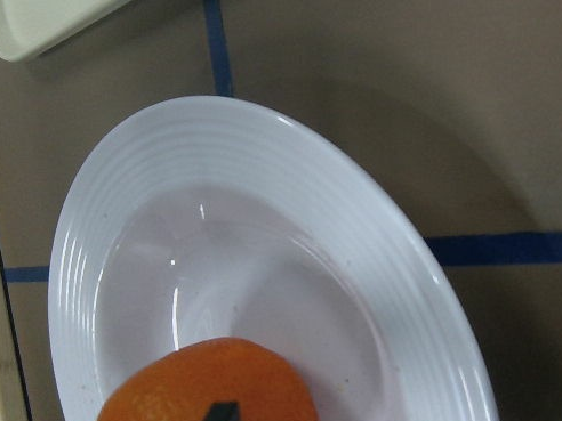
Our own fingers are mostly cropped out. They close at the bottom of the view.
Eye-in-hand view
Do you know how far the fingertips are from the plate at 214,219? 0.10 m
